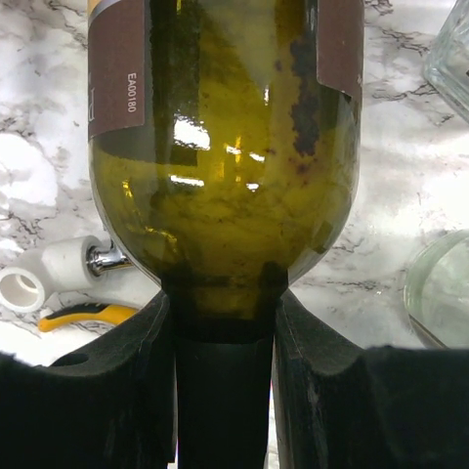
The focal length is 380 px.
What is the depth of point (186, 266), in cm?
10.3
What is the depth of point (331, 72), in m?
0.096
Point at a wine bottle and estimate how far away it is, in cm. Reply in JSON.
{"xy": [225, 170], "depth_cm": 9.4}
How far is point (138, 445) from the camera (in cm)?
7.7
